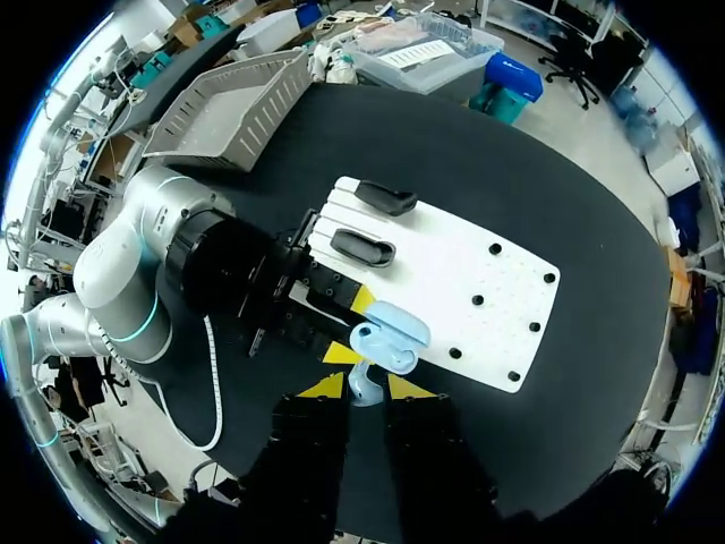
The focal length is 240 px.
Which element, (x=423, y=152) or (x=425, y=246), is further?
(x=423, y=152)

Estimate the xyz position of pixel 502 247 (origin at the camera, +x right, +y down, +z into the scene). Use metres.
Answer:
(0.152, -0.042, 0.236)

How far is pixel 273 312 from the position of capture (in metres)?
0.177

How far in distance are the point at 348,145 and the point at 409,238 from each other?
0.160 m

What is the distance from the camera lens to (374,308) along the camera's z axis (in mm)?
152

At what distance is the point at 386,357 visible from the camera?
0.511ft

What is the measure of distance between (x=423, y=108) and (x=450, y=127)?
0.054m

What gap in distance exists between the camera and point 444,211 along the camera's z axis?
25.8cm

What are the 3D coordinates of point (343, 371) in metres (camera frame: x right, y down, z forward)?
(-0.027, 0.098, 0.258)

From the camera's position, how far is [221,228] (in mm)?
122

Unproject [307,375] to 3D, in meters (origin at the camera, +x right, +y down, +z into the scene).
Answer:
(-0.071, 0.109, 0.264)

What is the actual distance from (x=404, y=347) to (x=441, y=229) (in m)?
0.149

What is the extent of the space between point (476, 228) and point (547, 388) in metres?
0.223

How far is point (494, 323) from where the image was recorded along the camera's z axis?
23.1cm

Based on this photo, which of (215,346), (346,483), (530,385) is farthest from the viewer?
(215,346)

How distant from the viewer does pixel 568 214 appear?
0.233m

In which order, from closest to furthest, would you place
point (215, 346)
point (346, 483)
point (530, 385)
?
point (530, 385)
point (346, 483)
point (215, 346)

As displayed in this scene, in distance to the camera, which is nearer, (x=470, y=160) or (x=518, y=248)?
(x=518, y=248)

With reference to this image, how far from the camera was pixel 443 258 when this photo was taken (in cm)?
24.5

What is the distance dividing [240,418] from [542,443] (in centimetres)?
43.4

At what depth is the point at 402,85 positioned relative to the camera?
0.396 metres

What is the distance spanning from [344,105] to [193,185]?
0.256 metres
